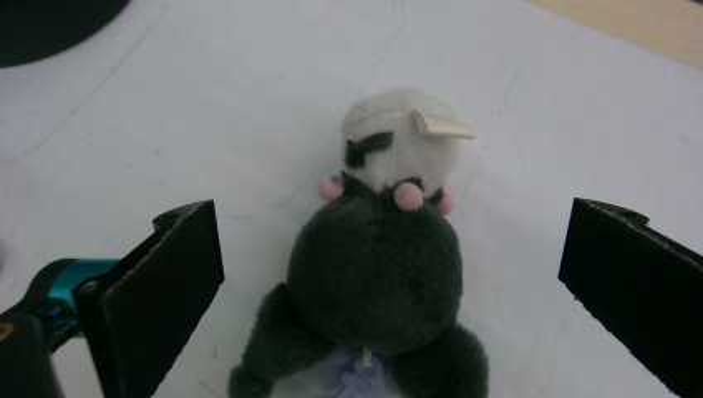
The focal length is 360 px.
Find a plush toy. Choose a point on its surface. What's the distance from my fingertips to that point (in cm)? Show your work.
Where the fingertips would meet: at (380, 219), depth: about 11.2 cm
Plush toy: at (370, 294), depth: about 11.3 cm
Ahead = object depth - fingertip depth = 11.3 - 11.2 = 0.1 cm
Right of the fingertips: about -0.3 cm
Down from the fingertips: about 2.4 cm
Distance = sqrt(ahead^2 + right^2 + down^2) = sqrt(0.1^2 + (-0.3)^2 + 2.4^2) = 2.4 cm
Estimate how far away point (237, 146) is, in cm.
18.4
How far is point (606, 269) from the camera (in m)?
0.081
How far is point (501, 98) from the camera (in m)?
0.196
